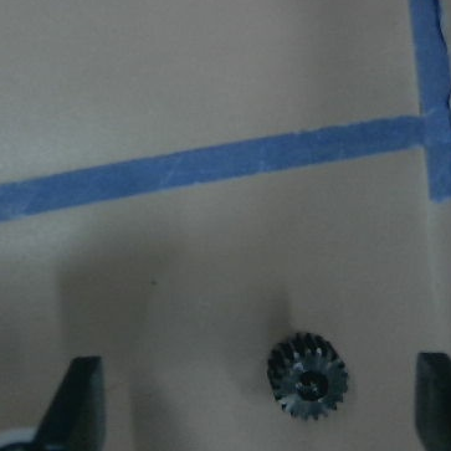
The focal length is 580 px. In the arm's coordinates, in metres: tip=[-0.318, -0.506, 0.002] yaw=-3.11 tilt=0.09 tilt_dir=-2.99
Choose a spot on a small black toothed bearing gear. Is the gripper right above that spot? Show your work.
Small black toothed bearing gear: at (306, 372)
Going straight down, the gripper lands at: (251, 356)
Gap right in the image ≈ 0.015 m
Gap up in the image ≈ -0.002 m
Image right, in the arm's axes = (cos(yaw), sin(yaw)) = (cos(-3.11), sin(-3.11)) = (-1.000, -0.032)
Image up, in the arm's axes = (-sin(yaw), cos(yaw)) = (0.032, -1.000)
Move = gap right × image right + gap up × image up = 0.015 × (-1.000, -0.032) + (-0.002) × (0.032, -1.000) = (-0.015, 0.002) m
Target = tip + move = (-0.318, -0.506) + (-0.015, 0.002) = (-0.333, -0.504) m
Length of the move = √((-0.015)² + 0.002²) = 0.015 m
Lined up (within 0.02 m)? 0.015 < 0.02, so yes
